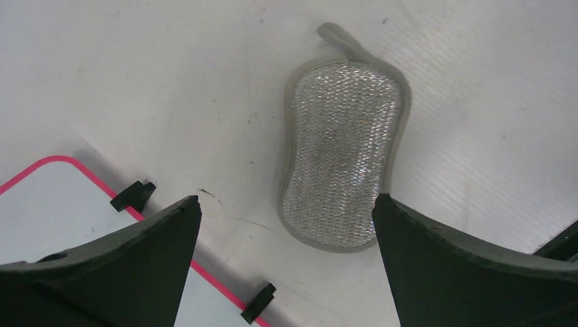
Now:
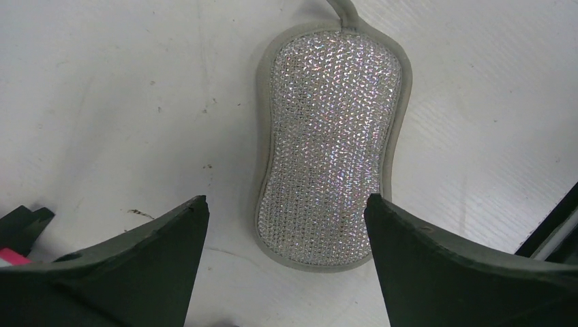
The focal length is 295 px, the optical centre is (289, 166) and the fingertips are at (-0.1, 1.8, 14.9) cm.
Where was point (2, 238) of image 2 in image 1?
[127, 199]
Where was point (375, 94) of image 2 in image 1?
[379, 112]
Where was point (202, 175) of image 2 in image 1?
[246, 168]
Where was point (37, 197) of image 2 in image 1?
[146, 176]
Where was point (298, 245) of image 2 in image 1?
[311, 228]
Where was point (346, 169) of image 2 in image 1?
[352, 172]
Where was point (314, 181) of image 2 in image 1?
[325, 181]
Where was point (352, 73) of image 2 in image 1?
[359, 95]
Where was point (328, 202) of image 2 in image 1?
[337, 198]
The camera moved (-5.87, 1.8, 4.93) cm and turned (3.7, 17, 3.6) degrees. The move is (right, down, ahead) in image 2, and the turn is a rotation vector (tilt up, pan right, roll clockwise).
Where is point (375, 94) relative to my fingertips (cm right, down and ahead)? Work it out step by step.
Same point in image 1: (379, 112)
Lens distortion: small
Without the rotation = (379, 112) rotated by (-3.7, -17, -3.6) degrees = (286, 131)
Disparity in x = 286 - 375 = -89 px
Pixels from centre = 286 - 289 = -3 px
Depth = (focal length * move right - pixels from centre * move ahead) / disparity = (295 * (-5.87) - (-3) * 4.93) / (-89) = (-1731.65 - (-14.79)) / (-89) = -1716.86 / (-89) = 19.3 cm
Right of the camera = (x - centre x) * depth / focal length = (375 - 289) * 19.3 / 295 = 5.6 cm
Down from the camera = (y - centre y) * depth / focal length = (94 - 166) * 19.3 / 295 = -4.7 cm
Offset = (right, down, depth) - fingertips = (5.6, -4.7, 19.3) - (-0.1, 1.8, 14.9) = (5.7, -6.5, 4.4) cm
Would the fingertips close on that exact spot? no
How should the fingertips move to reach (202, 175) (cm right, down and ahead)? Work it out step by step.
Same point in image 1: (246, 168)
Lens distortion: small
Without the rotation = (246, 168) rotated by (-3.7, -17, -3.6) degrees = (150, 194)
Disparity in x = 150 - 202 = -52 px
Pixels from centre = 150 - 289 = -139 px
Depth = (focal length * move right - pixels from centre * move ahead) / disparity = (295 * (-5.87) - (-139) * 4.93) / (-52) = (-1731.65 - (-685.27)) / (-52) = -1046.38 / (-52) = 20.1 cm
Right of the camera = (x - centre x) * depth / focal length = (202 - 289) * 20.1 / 295 = -5.9 cm
Down from the camera = (y - centre y) * depth / focal length = (175 - 166) * 20.1 / 295 = 0.6 cm
Offset = (right, down, depth) - fingertips = (-5.9, 0.6, 20.1) - (-0.1, 1.8, 14.9) = (-5.8, -1.2, 5.2) cm
Would the fingertips close on that exact spot? no
